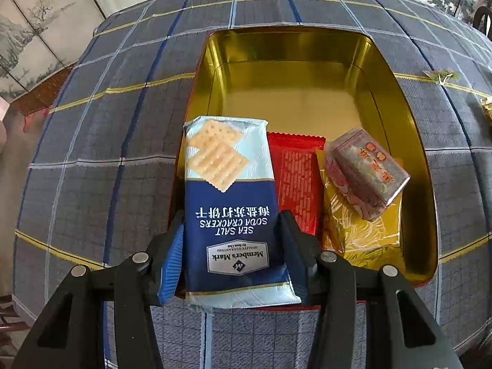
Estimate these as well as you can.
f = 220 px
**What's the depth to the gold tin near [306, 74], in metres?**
That's 0.218m.

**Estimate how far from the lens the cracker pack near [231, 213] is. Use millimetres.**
The cracker pack near [231, 213] sits about 107mm away.

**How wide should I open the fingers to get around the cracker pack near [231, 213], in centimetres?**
Around 4.8cm across.

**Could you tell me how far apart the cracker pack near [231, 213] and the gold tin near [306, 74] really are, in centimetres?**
Roughly 18.3cm.

